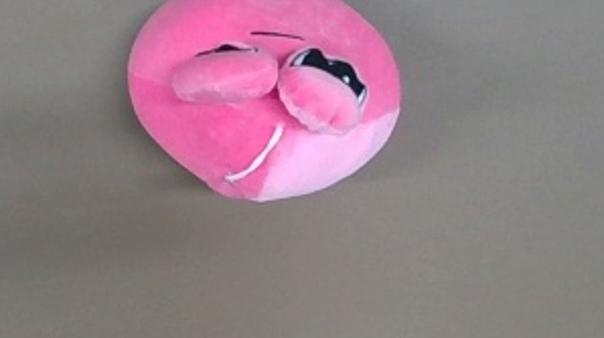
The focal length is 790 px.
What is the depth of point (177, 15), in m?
0.53
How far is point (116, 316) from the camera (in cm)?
66.8
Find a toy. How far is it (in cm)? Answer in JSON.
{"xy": [270, 88], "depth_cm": 45.7}
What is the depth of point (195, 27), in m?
0.51
